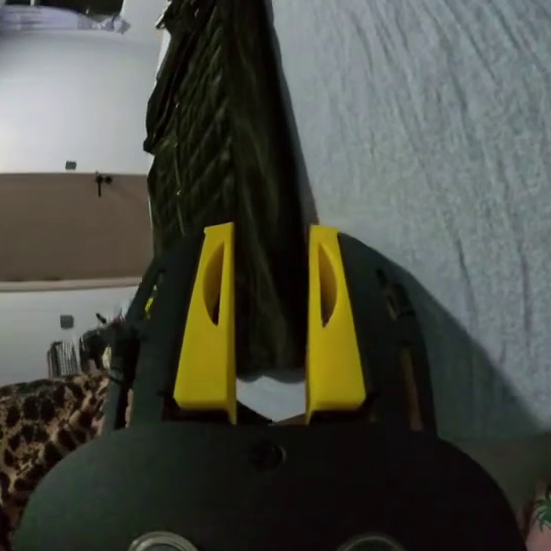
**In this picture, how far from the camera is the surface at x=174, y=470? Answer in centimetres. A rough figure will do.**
approximately 5 centimetres

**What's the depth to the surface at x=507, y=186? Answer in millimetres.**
approximately 80 millimetres

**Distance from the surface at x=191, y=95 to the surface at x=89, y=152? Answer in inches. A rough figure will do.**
approximately 113 inches

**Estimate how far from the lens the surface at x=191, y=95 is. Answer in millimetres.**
approximately 366 millimetres

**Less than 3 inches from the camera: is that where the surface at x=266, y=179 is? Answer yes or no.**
no

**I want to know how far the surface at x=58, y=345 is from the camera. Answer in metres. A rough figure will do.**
approximately 1.70 metres

